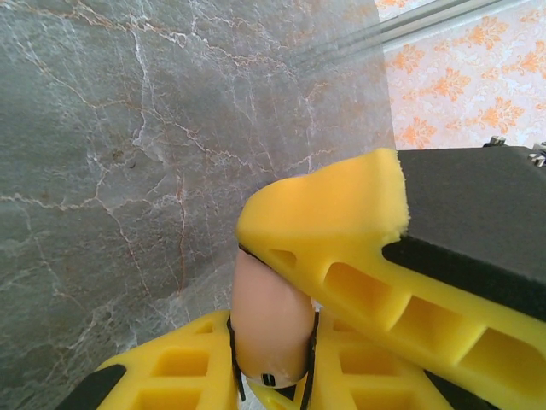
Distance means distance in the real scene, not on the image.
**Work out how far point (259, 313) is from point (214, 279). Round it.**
~6 cm

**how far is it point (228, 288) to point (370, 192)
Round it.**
~9 cm

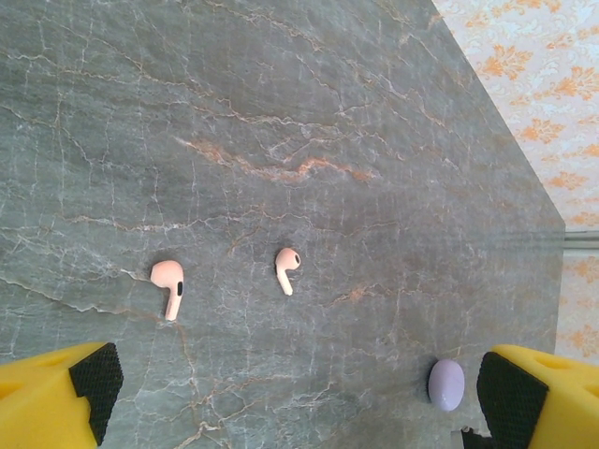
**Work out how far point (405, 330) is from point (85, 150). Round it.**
~30 cm

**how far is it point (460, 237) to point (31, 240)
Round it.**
~41 cm

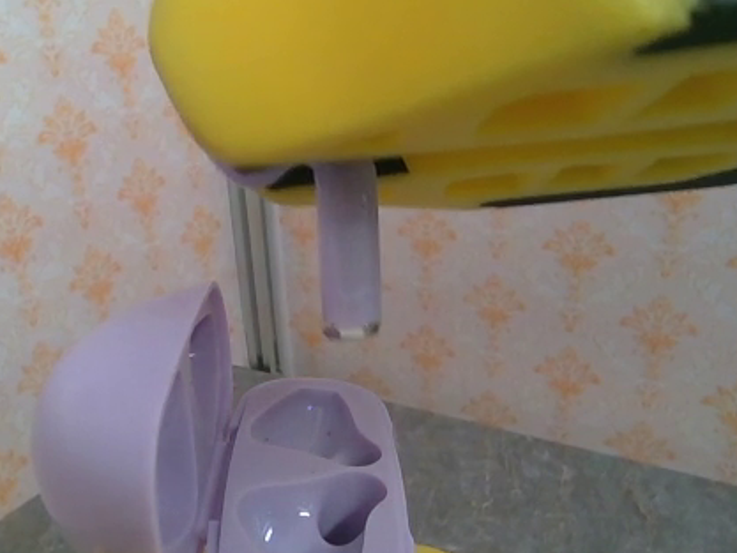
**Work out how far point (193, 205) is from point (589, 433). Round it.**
~45 cm

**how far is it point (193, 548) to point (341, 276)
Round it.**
~3 cm

